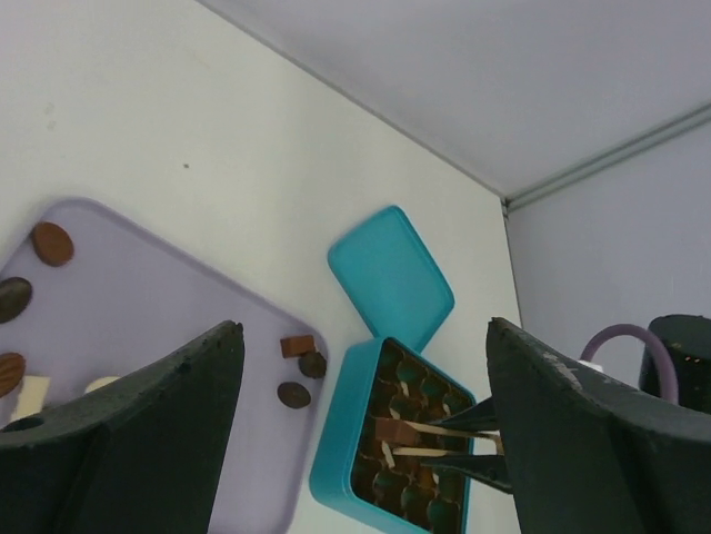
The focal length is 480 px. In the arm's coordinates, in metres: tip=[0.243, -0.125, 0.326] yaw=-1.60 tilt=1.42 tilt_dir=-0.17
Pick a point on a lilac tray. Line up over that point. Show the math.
Lilac tray: at (134, 297)
Where the gripper would land: (78, 439)
Error right in the picture ≈ 0.015 m
Error up in the picture ≈ 0.121 m
Picture right, in the arm's axes = (cos(yaw), sin(yaw)) = (cos(-1.60), sin(-1.60)) = (-0.029, -1.000)
Picture up, in the arm's axes = (-sin(yaw), cos(yaw)) = (1.000, -0.029)
Move = error right · picture right + error up · picture up = 0.015 · (-0.029, -1.000) + 0.121 · (1.000, -0.029) = (0.121, -0.019) m
New position = tip + move = (0.243, -0.125) + (0.121, -0.019) = (0.364, -0.144) m
Length of the move = √(0.121² + (-0.019)²) = 0.122 m
Lined up to begin with (within 0.02 m)? 0.122 ≥ 0.02, so no
